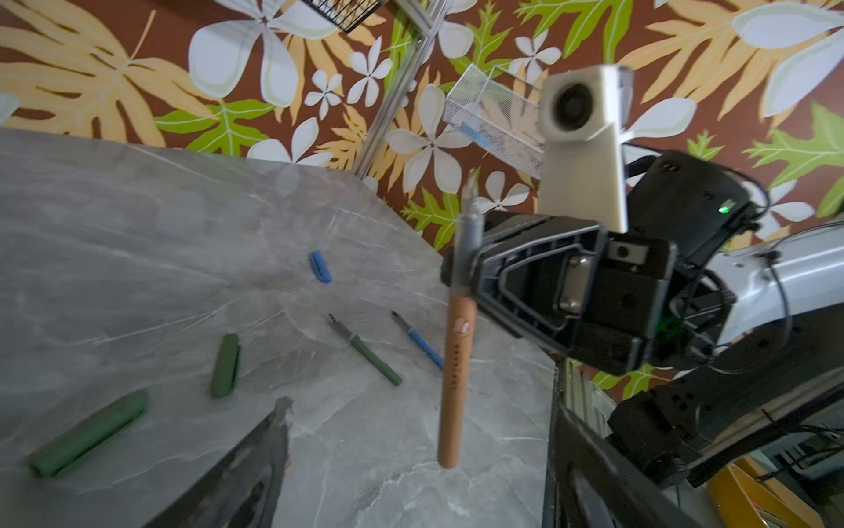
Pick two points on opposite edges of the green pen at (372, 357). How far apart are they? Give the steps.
True span ~ 12.1 cm
Edges: (329, 317), (400, 383)
Apparent span = sqrt((400 - 329)**2 + (383 - 317)**2) = 97 px
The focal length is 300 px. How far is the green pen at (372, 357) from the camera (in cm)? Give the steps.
Distance from the camera = focal length * true span / apparent span = 300 * 12.1 / 97 = 37.4 cm
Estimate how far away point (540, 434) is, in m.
0.459
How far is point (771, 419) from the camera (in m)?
0.311
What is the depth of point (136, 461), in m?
0.198
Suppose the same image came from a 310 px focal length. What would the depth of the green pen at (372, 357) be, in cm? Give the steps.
Distance from the camera = focal length * true span / apparent span = 310 * 12.1 / 97 = 38.7 cm
